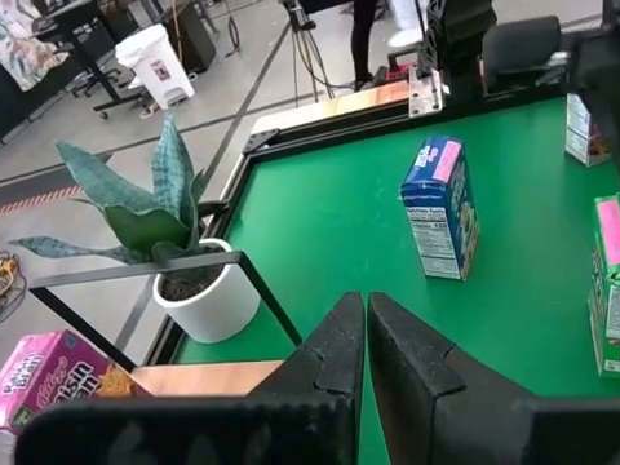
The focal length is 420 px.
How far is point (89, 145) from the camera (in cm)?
377.7
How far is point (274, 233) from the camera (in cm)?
57.8
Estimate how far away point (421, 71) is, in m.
0.717
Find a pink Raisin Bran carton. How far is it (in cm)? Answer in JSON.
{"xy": [57, 370], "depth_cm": 29.2}
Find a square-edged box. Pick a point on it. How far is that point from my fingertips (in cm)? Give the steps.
Where the fingertips would meet: at (365, 309), depth ≈ 11.0 cm
Square-edged box: at (435, 189), depth ≈ 34.6 cm
Ahead = object depth - fingertip depth = 34.6 - 11.0 = 23.6 cm
Right of the fingertips ≈ 8.0 cm
Down from the fingertips ≈ -5.8 cm
Total distance = sqrt(ahead^2 + right^2 + down^2) = sqrt(23.6^2 + 8.0^2 + (-5.8)^2) = 25.6 cm
